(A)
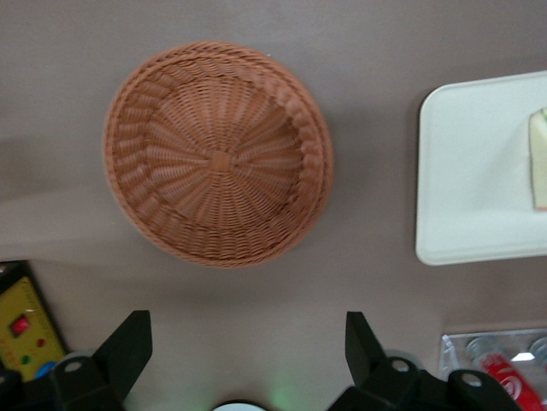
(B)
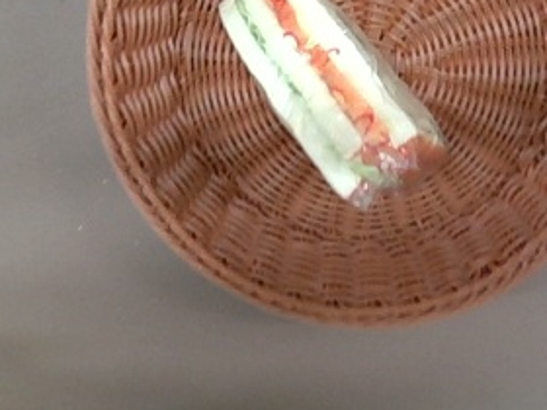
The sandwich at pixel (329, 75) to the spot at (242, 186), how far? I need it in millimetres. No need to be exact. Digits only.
131
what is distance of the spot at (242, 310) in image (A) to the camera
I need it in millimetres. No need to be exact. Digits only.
581
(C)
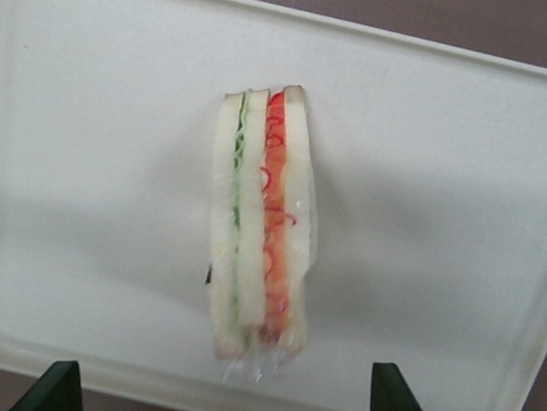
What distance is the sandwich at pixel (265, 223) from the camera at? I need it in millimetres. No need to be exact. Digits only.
240
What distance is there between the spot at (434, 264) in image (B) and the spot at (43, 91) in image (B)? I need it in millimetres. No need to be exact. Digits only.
259
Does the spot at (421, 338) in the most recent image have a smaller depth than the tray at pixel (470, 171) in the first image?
Yes.
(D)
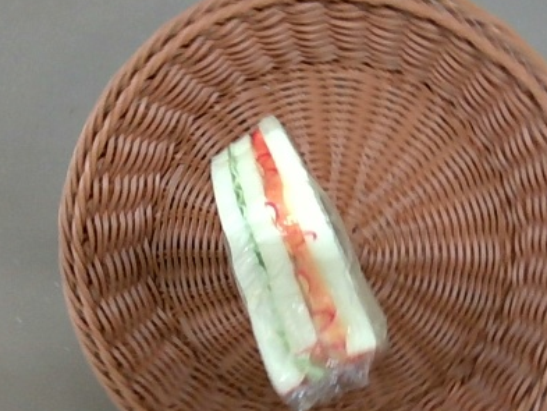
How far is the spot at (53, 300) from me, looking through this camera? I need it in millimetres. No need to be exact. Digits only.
360
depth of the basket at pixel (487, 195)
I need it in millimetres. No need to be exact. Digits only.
315
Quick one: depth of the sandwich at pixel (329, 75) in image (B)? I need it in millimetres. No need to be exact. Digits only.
361
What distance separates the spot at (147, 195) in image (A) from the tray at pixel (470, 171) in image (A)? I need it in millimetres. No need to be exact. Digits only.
457
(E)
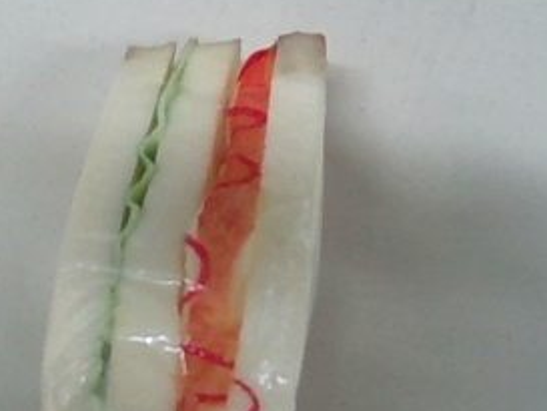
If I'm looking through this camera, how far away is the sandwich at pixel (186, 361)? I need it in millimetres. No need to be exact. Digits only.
122
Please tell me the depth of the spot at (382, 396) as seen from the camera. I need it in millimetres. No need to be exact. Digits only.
231
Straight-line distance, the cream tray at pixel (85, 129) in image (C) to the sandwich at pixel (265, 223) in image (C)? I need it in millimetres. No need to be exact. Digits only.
132
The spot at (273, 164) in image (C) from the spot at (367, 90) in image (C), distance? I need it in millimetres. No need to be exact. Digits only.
76
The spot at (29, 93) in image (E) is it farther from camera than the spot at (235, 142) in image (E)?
Yes.
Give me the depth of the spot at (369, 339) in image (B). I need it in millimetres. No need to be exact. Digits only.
506
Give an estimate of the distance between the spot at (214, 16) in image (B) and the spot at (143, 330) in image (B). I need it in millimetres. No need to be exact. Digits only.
216
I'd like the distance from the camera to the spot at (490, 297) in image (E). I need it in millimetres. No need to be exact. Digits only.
224
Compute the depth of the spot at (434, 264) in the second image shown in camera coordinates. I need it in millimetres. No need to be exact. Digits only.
449
